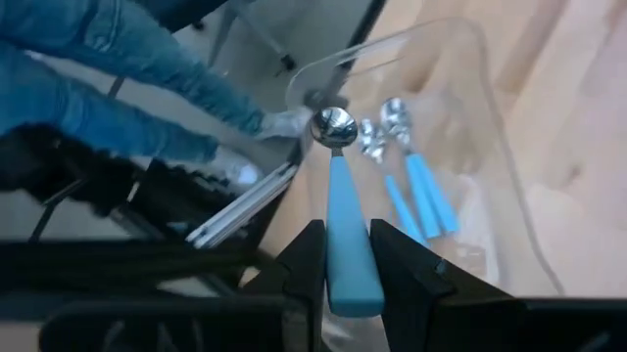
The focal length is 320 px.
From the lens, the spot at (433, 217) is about 32.1 cm away.
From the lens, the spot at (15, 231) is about 198.4 cm away.
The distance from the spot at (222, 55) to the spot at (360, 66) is 137.3 cm.
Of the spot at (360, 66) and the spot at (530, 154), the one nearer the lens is the spot at (530, 154).
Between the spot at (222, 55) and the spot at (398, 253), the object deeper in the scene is the spot at (222, 55).
